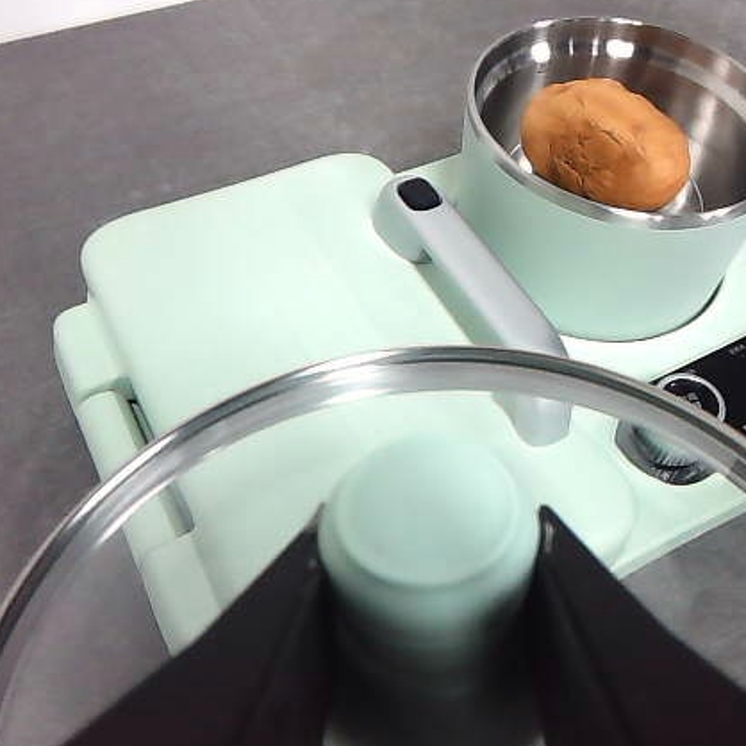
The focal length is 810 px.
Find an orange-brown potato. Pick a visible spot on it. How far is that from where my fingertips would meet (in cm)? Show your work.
Where the fingertips would meet: pixel (437, 540), depth ≈ 12.3 cm
Orange-brown potato: pixel (605, 141), depth ≈ 38.1 cm
Forward = object depth − fingertip depth = 38.1 − 12.3 = 25.8 cm
Right of the fingertips ≈ 8.1 cm
Down from the fingertips ≈ -12.5 cm
Distance = √(forward² + right² + down²) = √(25.8² + 8.1² + (-12.5)²) = 29.8 cm
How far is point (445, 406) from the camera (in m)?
0.34
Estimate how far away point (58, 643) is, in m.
0.15
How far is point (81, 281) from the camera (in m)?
0.48
